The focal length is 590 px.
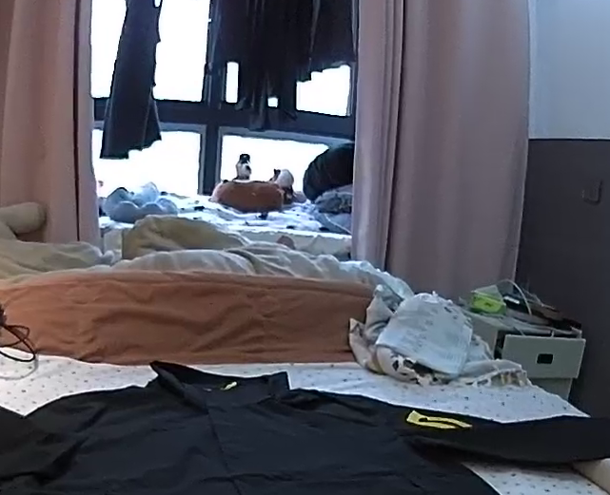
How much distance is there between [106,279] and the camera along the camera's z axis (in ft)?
3.878

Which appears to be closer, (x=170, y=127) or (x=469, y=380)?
(x=469, y=380)

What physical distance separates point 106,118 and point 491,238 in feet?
5.516

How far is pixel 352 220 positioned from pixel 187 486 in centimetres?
159.2

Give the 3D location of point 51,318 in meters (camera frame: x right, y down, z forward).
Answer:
(-0.492, 0.124, 1.067)

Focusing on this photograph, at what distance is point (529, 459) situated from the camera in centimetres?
73.1

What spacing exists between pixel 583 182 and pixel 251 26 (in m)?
1.482

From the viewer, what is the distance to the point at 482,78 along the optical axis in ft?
7.337

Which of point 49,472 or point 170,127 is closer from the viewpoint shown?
point 49,472

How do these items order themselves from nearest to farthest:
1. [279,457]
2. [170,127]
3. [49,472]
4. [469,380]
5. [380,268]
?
1. [49,472]
2. [279,457]
3. [469,380]
4. [380,268]
5. [170,127]

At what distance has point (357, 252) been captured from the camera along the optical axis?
2116mm

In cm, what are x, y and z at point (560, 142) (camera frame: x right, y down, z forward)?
(104.3, -48.4, 225.3)

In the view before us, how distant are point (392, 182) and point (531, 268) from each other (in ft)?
2.433

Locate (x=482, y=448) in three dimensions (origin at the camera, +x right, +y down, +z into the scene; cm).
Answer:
(25.1, 26.5, 75.1)

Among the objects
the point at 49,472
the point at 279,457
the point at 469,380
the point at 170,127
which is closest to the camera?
the point at 49,472

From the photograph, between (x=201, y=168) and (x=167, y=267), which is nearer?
(x=167, y=267)

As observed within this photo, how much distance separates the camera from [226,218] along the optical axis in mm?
2530

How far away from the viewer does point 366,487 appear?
0.638m

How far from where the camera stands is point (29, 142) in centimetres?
178.3

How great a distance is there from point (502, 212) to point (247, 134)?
4.403 feet

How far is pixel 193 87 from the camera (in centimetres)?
288.1

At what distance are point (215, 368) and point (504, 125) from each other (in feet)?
5.656

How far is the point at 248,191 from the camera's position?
2.712m
